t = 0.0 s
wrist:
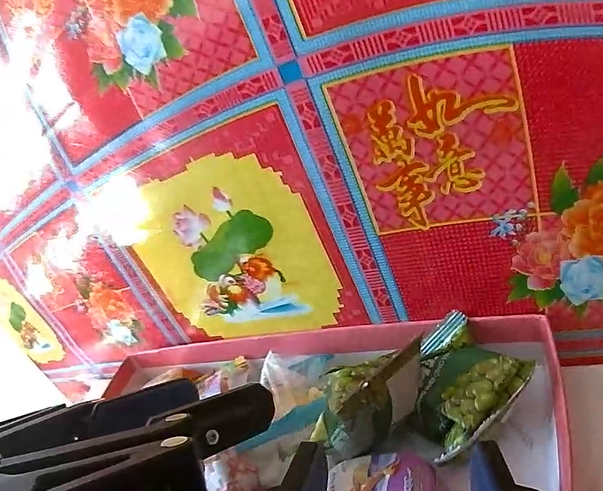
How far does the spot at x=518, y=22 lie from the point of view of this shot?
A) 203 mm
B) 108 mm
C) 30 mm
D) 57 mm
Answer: B
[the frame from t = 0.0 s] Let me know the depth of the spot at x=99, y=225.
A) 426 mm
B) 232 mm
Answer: B
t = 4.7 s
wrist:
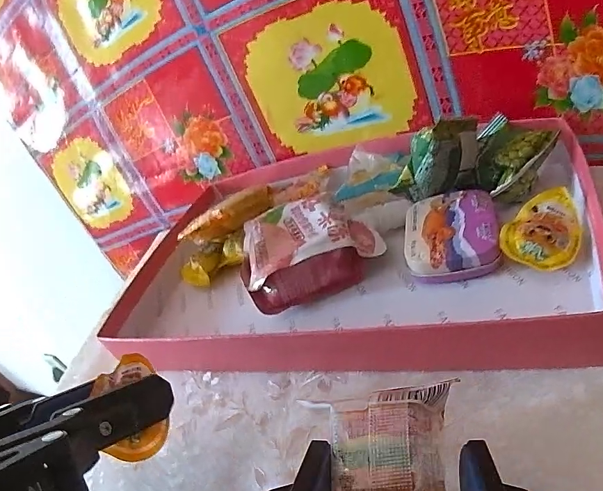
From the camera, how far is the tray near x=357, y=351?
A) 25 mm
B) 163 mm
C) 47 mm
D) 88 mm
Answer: B
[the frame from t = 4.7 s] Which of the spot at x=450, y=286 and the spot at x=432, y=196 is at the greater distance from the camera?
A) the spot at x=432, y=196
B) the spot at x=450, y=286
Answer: A
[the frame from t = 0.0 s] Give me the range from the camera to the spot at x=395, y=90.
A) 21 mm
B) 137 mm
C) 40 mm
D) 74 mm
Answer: B
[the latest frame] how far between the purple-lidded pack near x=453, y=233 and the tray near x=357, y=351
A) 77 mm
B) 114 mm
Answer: A
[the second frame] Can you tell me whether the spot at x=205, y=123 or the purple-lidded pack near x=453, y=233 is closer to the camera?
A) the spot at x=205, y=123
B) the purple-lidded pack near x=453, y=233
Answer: B
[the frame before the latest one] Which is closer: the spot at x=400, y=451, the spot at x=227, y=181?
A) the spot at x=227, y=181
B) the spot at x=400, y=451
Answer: B
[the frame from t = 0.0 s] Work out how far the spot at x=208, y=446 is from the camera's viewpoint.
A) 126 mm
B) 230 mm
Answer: A
